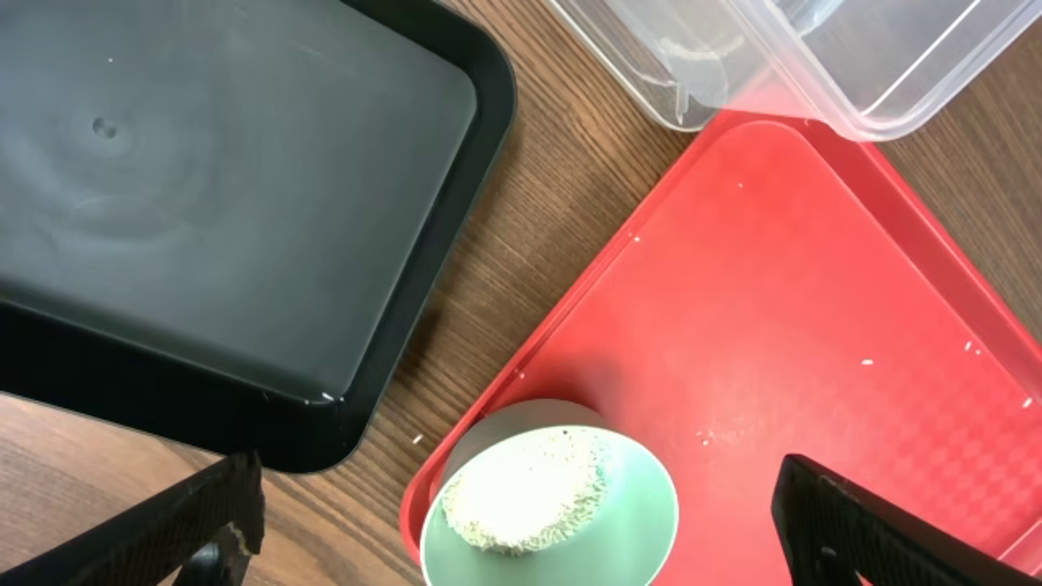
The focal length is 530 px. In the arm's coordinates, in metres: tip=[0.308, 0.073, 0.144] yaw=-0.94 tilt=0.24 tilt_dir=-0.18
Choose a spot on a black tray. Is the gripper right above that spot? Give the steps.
Black tray: at (230, 389)
Where the gripper would land: (461, 271)
Gap right in the picture ≈ -0.103 m
Gap up in the picture ≈ -0.048 m
Picture right, in the arm's axes = (cos(yaw), sin(yaw)) = (cos(-0.94), sin(-0.94)) = (0.590, -0.808)
Picture up, in the arm's axes = (-sin(yaw), cos(yaw)) = (0.808, 0.590)
Move = gap right · picture right + gap up · picture up = -0.103 · (0.590, -0.808) + (-0.048) · (0.808, 0.590) = (-0.100, 0.055) m
New position = tip + move = (0.308, 0.073) + (-0.100, 0.055) = (0.208, 0.128) m
Distance to move = √((-0.100)² + 0.055²) = 0.114 m
Lined up (within 0.02 m)? 0.114 ≥ 0.02, so no
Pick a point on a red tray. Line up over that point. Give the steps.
Red tray: at (779, 324)
Where the gripper would land: (461, 271)
Gap right in the picture ≈ 0.165 m
Gap up in the picture ≈ -0.034 m
Picture right, in the arm's axes = (cos(yaw), sin(yaw)) = (cos(-0.94), sin(-0.94)) = (0.590, -0.808)
Picture up, in the arm's axes = (-sin(yaw), cos(yaw)) = (0.808, 0.590)
Move = gap right · picture right + gap up · picture up = 0.165 · (0.590, -0.808) + (-0.034) · (0.808, 0.590) = (0.070, -0.153) m
New position = tip + move = (0.308, 0.073) + (0.070, -0.153) = (0.378, -0.080) m
Distance to move = √(0.070² + (-0.153)²) = 0.168 m
Lined up before moving (within 0.02 m)? 0.168 ≥ 0.02, so no
